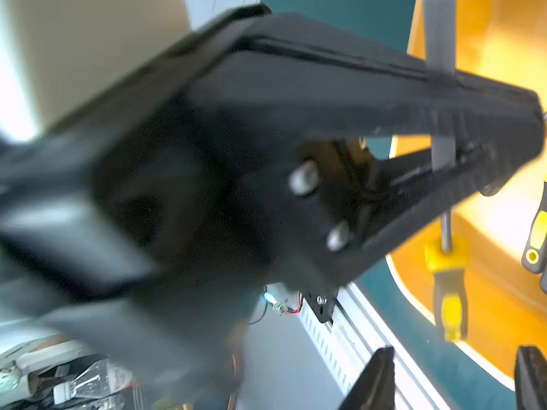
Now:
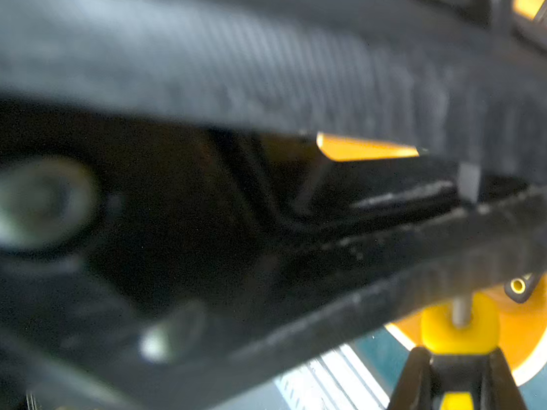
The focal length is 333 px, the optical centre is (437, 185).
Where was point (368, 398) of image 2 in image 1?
[424, 403]
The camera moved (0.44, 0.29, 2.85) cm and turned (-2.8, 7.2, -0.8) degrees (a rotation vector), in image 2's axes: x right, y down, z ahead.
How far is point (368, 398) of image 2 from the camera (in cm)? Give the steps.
Same point in image 1: (424, 403)
Lens distortion: small, but non-square pixels can throw off triangulation
Estimated depth ~ 27.4 cm
